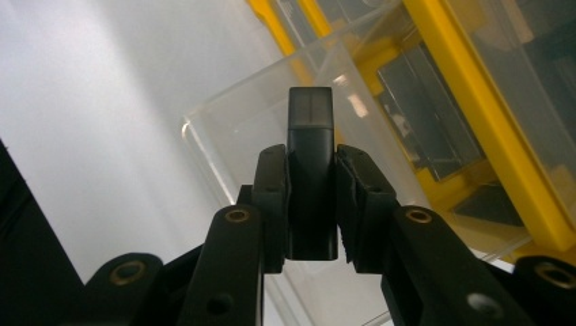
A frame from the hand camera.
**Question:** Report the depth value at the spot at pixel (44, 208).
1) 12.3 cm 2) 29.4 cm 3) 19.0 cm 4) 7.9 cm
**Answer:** 2

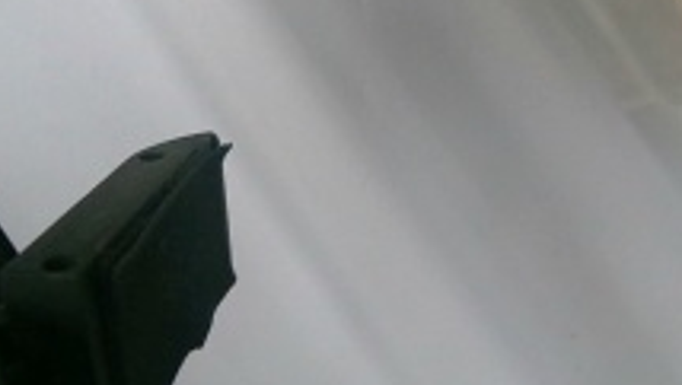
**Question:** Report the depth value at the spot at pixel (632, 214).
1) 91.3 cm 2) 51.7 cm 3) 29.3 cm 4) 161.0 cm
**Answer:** 3

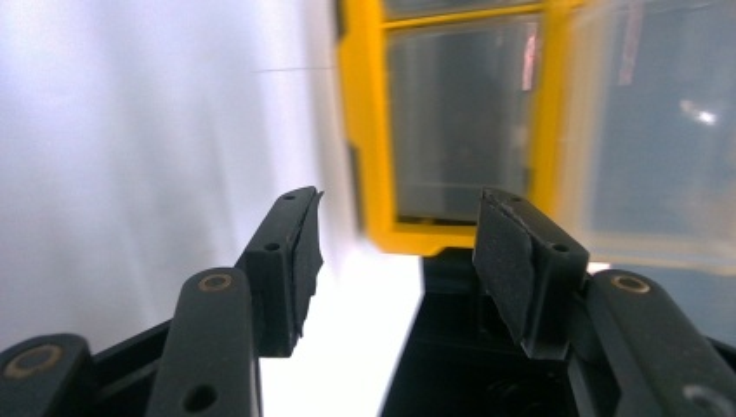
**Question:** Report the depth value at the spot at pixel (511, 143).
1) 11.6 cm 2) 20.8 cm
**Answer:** 2

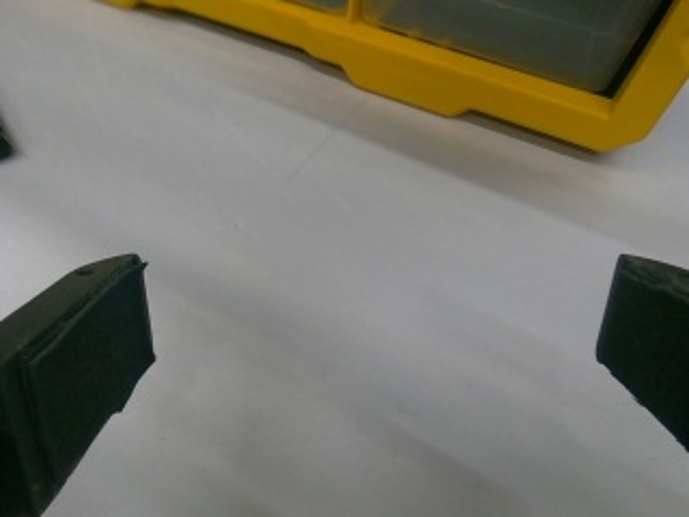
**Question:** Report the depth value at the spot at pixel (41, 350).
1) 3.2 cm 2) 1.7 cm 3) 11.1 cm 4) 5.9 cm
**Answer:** 4

